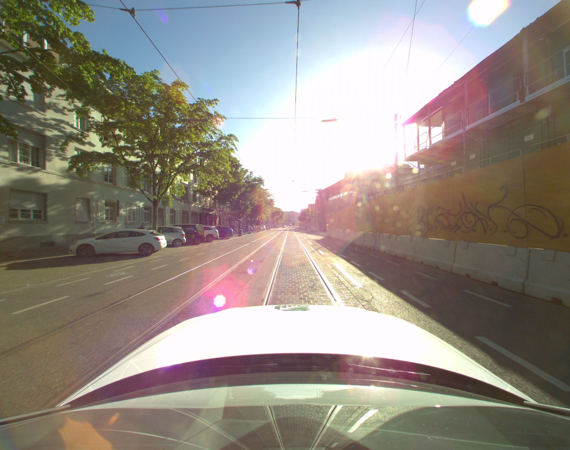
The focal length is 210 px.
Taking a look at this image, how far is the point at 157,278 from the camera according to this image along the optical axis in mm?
6374

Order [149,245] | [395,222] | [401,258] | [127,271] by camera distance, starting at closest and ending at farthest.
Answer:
1. [127,271]
2. [401,258]
3. [395,222]
4. [149,245]

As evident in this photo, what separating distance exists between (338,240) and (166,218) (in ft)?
63.2

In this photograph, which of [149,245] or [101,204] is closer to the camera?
[149,245]

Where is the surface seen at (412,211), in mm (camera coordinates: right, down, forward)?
(5152, -499, 8871)

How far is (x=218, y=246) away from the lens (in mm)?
16878

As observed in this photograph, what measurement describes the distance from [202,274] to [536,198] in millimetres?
8432

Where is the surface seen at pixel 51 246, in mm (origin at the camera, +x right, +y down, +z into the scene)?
(-13919, 1330, 12501)

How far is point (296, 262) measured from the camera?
852cm

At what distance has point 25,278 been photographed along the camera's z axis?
270 inches

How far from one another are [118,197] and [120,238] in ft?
26.9

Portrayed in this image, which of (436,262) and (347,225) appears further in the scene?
(347,225)

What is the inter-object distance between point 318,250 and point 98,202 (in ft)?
53.3

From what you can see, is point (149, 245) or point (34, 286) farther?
point (149, 245)

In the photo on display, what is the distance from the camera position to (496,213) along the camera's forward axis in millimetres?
5312

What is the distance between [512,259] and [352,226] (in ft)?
42.0

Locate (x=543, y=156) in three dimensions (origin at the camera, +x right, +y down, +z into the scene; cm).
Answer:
(512, -133, 429)

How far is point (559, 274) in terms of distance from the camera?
161 inches

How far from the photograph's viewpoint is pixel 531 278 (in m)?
4.52

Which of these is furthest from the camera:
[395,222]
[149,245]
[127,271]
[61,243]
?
[61,243]

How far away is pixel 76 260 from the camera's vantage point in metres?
10.0

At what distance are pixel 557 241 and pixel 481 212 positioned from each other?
1722mm

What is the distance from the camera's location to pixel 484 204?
5.65 m
